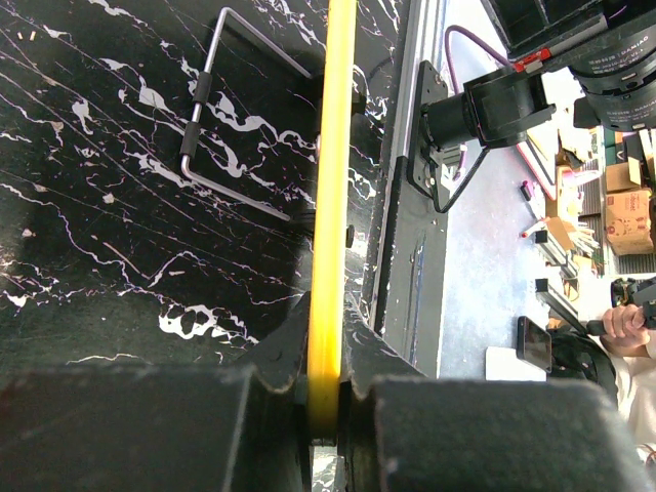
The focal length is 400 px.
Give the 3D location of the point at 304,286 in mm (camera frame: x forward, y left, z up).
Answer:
(366, 22, -34)

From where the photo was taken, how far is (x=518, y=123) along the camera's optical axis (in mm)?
452

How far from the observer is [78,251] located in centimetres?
23.6

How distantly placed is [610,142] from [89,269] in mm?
4520

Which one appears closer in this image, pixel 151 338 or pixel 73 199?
pixel 73 199

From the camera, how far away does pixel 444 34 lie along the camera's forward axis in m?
0.630

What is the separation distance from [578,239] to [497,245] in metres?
2.842

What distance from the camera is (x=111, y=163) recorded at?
0.255m

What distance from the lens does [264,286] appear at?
33.3 centimetres

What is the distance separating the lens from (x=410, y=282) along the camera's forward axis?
490 mm

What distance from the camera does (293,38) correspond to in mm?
388

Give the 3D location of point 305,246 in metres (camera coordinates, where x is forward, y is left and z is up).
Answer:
(0.372, 0.022, 0.003)

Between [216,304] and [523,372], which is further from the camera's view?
[523,372]

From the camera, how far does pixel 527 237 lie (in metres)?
0.827

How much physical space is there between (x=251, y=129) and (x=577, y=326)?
1004 millimetres

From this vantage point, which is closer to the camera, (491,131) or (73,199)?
(73,199)

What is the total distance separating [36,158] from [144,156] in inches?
2.45
